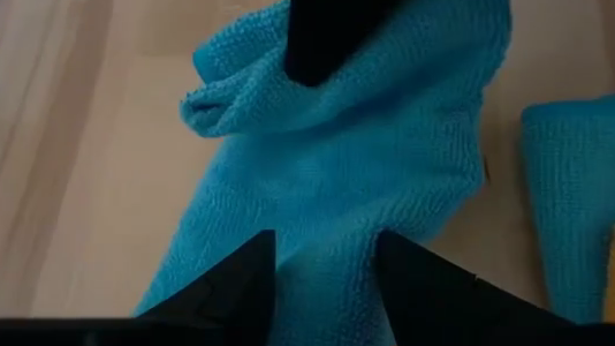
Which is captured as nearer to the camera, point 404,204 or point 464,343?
point 464,343

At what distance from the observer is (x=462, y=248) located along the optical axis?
5.39 inches

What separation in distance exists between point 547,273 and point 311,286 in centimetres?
7.9

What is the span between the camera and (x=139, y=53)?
0.681 ft

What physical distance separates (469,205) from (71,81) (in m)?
0.218

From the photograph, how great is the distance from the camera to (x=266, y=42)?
0.121 metres

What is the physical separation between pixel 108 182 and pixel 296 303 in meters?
0.126

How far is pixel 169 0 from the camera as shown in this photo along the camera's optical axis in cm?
21.8

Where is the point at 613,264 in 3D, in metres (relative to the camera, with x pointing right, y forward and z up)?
(0.085, 0.104, -0.026)

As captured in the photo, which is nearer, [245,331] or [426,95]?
[245,331]

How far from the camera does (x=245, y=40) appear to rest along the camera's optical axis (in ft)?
0.403

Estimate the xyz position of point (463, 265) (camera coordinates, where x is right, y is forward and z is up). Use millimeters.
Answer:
(57, 135, -34)

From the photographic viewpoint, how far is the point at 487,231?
5.41 inches

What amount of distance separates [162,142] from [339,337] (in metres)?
0.129

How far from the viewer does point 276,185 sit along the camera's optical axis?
0.133 metres

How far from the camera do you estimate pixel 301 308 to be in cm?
10.3

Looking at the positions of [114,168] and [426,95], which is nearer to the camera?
[426,95]

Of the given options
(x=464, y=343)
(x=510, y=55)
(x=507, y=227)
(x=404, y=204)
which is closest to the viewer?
(x=464, y=343)

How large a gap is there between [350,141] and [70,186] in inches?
5.76

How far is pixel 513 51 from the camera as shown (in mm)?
162

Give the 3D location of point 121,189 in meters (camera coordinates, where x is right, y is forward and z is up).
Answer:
(-0.090, 0.177, -0.008)

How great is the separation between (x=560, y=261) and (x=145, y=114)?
0.617 ft

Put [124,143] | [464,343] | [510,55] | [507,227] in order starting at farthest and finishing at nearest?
[124,143] → [510,55] → [507,227] → [464,343]
